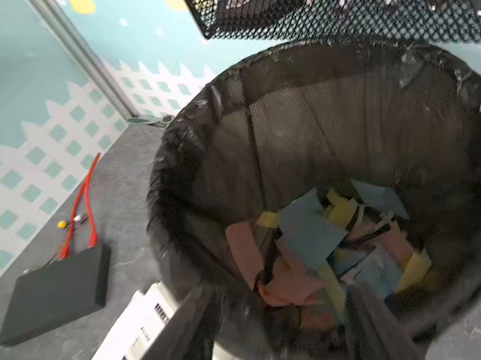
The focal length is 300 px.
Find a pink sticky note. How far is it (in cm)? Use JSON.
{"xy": [238, 232], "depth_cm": 35.0}
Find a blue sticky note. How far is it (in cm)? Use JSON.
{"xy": [379, 197], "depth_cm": 41.4}
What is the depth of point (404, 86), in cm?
28.7
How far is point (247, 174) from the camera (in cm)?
36.0
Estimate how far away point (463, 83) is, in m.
0.23
